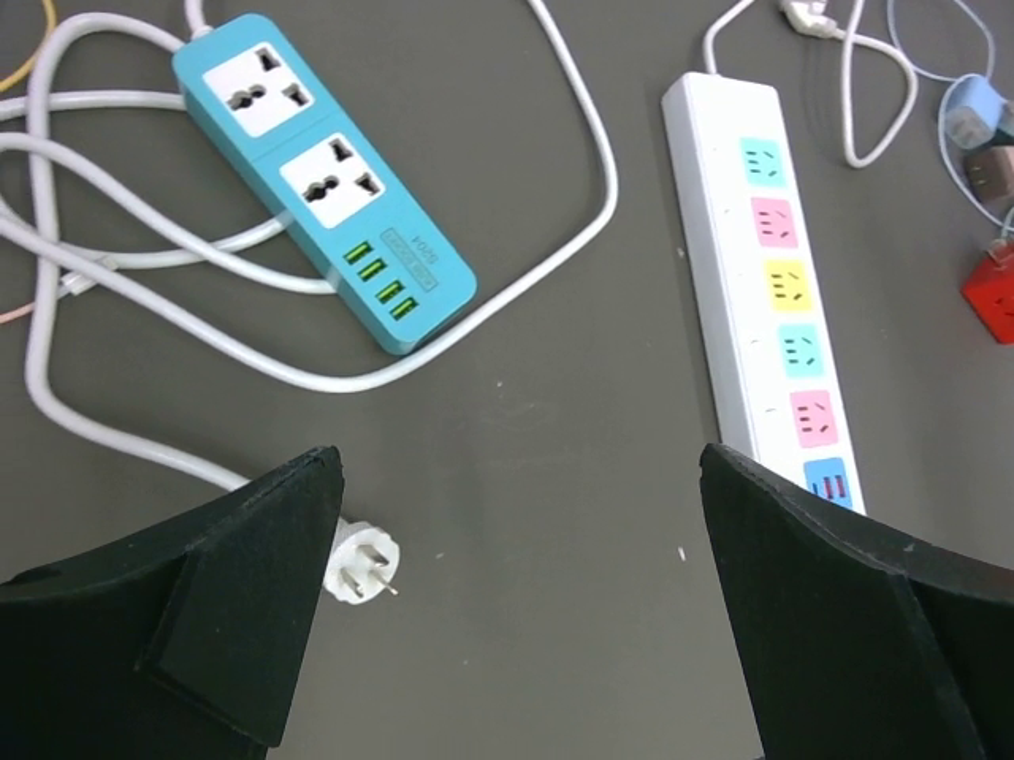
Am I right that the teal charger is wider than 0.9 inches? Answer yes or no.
yes

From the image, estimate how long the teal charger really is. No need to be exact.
about 6 inches

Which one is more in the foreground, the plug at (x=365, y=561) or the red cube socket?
the plug

